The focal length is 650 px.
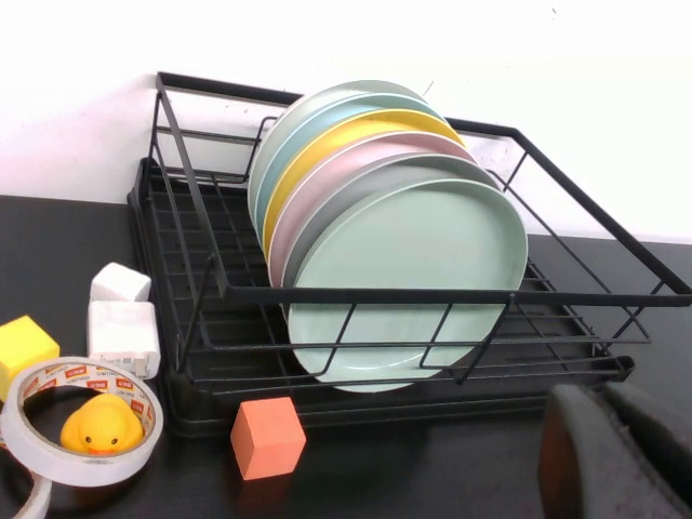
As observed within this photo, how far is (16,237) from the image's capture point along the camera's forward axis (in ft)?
1.821

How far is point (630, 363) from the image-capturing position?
2.063 ft

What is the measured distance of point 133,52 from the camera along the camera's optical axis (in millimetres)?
576

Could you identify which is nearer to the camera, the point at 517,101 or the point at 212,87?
the point at 212,87

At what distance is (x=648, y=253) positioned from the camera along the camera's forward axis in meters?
0.609

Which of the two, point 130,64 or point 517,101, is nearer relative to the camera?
point 130,64

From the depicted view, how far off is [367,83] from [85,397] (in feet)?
1.068

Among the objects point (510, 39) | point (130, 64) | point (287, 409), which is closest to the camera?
point (287, 409)

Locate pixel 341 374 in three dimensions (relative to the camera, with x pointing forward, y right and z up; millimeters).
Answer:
(498, -1, -81)

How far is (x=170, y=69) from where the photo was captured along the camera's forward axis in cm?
59.6

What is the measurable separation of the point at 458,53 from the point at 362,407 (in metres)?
0.387

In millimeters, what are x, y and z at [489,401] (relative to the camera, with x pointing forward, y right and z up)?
(564, 127, -115)

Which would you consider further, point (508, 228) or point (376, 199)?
point (508, 228)

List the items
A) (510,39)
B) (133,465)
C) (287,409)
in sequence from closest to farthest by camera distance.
(133,465), (287,409), (510,39)

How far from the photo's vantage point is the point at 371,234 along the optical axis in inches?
18.56

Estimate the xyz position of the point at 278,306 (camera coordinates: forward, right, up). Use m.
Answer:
(0.556, -0.054, -0.033)

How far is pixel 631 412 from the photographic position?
98 millimetres

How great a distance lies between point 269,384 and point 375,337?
88mm

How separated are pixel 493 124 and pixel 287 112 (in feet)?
1.025

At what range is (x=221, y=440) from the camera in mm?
454

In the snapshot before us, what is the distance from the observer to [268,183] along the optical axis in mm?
527

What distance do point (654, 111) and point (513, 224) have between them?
17.62 inches

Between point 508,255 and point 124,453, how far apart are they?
0.312 meters
